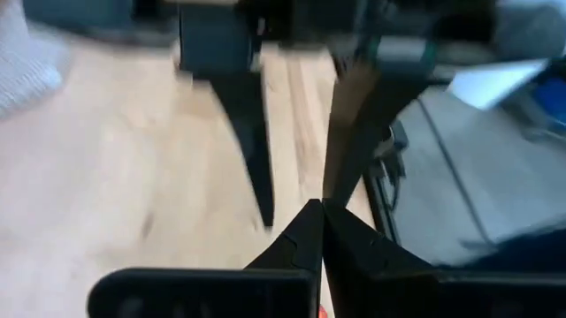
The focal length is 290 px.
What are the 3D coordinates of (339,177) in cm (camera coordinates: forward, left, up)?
(12.6, -2.3, -0.7)

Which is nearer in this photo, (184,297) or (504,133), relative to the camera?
(184,297)

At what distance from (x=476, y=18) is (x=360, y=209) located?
10.20 inches

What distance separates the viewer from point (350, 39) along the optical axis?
0.11 meters

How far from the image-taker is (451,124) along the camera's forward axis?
257.3cm

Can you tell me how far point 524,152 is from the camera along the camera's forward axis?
9.407ft

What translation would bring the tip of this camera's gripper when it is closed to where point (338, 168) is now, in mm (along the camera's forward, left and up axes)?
(17, -13, 16)

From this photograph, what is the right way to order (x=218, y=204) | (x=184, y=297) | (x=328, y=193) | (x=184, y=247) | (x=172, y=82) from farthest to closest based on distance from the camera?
(x=172, y=82) > (x=218, y=204) > (x=184, y=247) > (x=328, y=193) > (x=184, y=297)

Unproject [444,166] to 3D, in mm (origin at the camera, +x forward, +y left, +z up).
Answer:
(2101, -1171, -34)

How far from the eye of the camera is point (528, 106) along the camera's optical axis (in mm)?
2964

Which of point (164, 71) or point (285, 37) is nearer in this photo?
point (285, 37)

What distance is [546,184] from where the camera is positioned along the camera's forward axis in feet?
8.69

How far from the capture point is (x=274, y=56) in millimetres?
437

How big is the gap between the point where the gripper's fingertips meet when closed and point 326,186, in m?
0.03

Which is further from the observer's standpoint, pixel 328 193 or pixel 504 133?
pixel 504 133

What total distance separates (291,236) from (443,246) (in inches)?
71.59

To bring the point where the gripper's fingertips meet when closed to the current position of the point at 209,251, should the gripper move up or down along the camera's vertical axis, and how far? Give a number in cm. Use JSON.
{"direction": "down", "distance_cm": 5.3}

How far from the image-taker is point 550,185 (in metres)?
2.66

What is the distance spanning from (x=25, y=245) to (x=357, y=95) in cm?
22.4

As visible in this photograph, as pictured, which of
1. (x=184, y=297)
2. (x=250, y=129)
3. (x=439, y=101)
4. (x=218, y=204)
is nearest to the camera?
(x=184, y=297)

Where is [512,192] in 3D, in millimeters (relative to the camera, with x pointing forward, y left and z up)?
(2301, -1842, -245)

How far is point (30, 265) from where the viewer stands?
17.9cm

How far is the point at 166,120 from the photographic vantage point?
0.28 meters

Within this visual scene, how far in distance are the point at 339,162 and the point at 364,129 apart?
0.02 meters

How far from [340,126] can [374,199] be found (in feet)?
0.78

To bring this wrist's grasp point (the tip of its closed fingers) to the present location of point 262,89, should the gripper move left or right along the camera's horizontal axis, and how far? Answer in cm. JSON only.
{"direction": "left", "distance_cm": 1.8}

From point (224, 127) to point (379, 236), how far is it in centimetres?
26.1
